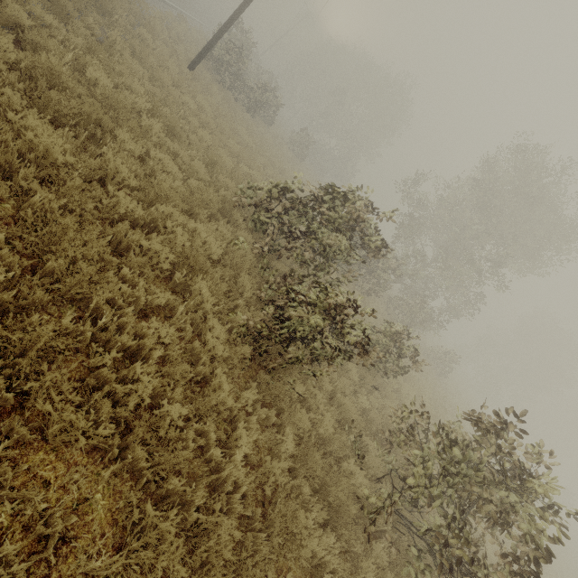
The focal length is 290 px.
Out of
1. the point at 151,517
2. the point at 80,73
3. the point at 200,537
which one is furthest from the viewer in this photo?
the point at 80,73

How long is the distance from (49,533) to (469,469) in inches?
206

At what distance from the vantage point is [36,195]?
3.52 metres

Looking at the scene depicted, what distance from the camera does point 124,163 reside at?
17.0ft

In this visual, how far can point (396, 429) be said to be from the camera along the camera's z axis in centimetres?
704

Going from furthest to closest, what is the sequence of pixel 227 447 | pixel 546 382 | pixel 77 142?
pixel 546 382
pixel 77 142
pixel 227 447

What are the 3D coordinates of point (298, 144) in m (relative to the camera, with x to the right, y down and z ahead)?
(0.95, -14.41, 28.91)

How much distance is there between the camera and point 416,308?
20.1m

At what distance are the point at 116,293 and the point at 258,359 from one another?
114 inches

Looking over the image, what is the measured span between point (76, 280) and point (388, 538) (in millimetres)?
6942

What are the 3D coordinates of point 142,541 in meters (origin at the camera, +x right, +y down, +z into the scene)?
(-1.29, 2.22, 2.55)

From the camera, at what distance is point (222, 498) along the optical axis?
344 cm

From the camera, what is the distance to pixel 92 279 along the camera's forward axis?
11.7 feet

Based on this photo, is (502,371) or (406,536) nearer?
(406,536)

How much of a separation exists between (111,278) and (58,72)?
390 centimetres

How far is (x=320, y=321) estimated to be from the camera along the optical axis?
4.93m

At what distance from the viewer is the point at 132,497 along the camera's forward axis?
2842mm

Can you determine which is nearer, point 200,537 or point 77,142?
point 200,537

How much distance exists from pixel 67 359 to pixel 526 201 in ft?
80.1

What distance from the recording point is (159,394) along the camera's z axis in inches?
140
